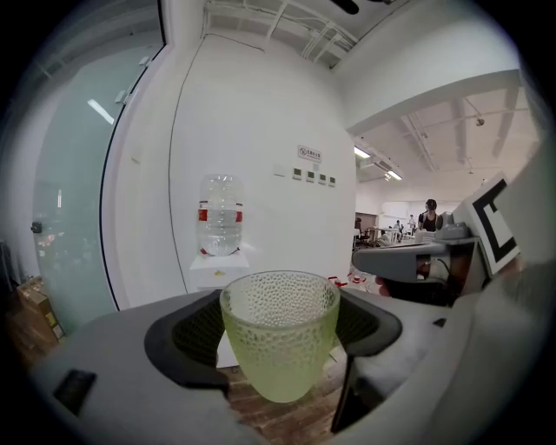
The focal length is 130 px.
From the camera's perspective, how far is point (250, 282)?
0.114 metres

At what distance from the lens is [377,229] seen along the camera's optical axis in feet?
17.163

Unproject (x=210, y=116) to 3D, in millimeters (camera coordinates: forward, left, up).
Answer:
(745, 498, 784)

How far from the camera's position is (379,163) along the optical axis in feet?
10.492

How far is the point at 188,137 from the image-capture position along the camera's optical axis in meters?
0.704

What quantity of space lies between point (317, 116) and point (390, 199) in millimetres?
6404

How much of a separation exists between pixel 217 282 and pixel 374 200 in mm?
7025

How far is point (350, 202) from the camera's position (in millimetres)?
1338

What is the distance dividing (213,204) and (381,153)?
17.584 feet

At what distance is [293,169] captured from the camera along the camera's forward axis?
41.04 inches

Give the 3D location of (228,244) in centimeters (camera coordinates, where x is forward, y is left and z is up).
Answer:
(70.1, 28.2, -12.2)

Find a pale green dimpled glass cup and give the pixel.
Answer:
(281, 334)

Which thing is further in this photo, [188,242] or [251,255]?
[251,255]

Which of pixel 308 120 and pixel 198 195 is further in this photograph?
pixel 308 120

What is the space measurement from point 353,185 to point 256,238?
47.82 inches

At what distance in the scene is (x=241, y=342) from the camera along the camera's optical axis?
6.6cm

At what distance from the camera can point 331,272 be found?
1.296 m
